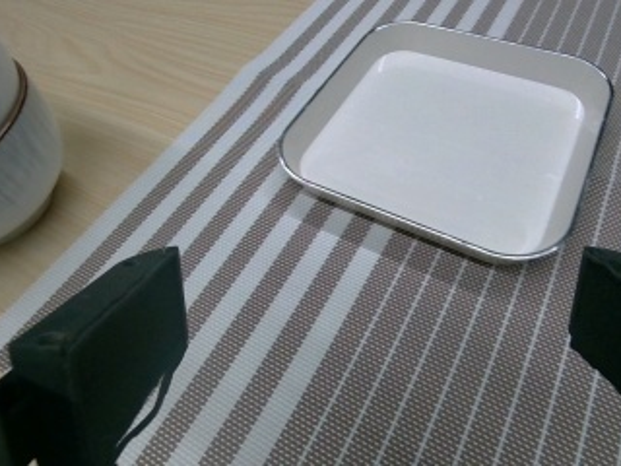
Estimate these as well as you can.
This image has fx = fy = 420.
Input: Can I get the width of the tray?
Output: Approx. 15.2 cm.
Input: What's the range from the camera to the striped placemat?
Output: Approx. 17.8 cm.
